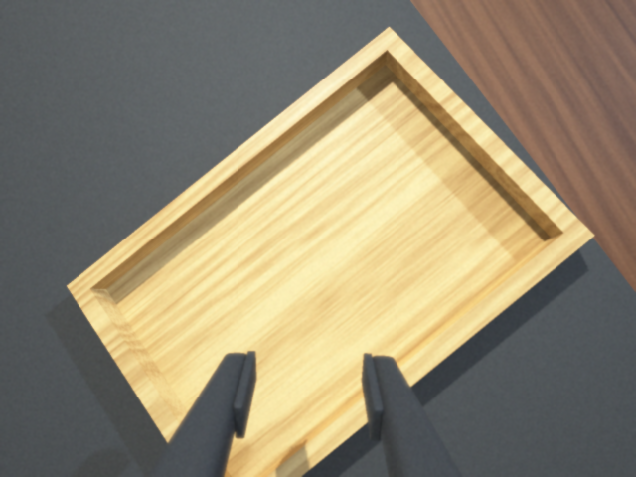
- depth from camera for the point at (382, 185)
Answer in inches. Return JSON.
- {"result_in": 6.4}
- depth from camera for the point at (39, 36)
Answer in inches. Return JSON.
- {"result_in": 7.7}
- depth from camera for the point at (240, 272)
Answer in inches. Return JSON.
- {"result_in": 6.5}
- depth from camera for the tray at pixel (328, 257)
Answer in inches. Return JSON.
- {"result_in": 6.4}
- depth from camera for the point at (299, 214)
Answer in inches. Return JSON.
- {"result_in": 6.5}
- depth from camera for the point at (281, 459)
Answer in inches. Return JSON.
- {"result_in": 5.8}
